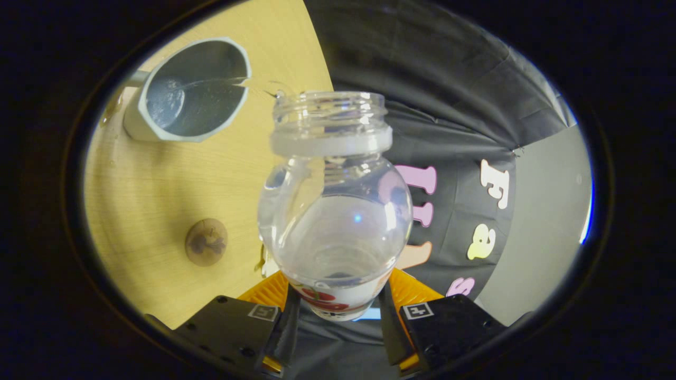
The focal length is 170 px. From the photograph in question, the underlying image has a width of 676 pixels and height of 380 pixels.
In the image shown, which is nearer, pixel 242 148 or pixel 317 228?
pixel 317 228

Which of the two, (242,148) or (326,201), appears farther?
(242,148)

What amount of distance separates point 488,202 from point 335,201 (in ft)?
4.047

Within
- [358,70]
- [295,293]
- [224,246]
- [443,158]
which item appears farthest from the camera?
[443,158]

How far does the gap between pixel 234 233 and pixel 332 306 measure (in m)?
0.303

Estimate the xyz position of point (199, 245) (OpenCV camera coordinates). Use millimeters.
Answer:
(-240, 94, 207)

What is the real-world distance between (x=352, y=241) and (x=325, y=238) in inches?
0.39

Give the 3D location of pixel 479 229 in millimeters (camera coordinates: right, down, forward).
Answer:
(858, 237, 814)

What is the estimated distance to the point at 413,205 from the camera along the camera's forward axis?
32.72 inches

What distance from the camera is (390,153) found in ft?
2.851

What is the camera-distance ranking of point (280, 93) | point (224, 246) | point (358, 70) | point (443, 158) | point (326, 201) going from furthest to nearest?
point (443, 158) → point (358, 70) → point (280, 93) → point (224, 246) → point (326, 201)

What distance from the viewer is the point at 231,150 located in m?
0.250

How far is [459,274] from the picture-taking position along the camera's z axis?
784mm

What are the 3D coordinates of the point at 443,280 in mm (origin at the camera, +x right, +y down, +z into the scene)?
(598, 567, 780)

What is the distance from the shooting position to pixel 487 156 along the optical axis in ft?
2.884

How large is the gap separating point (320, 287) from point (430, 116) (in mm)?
1181

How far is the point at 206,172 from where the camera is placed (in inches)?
8.20

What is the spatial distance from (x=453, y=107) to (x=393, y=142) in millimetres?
519

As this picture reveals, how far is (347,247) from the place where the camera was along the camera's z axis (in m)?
0.062

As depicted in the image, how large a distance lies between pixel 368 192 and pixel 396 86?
3.403 feet

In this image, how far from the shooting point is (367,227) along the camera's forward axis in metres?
0.062

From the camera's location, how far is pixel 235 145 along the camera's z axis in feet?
0.843

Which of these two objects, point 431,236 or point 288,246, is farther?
point 431,236
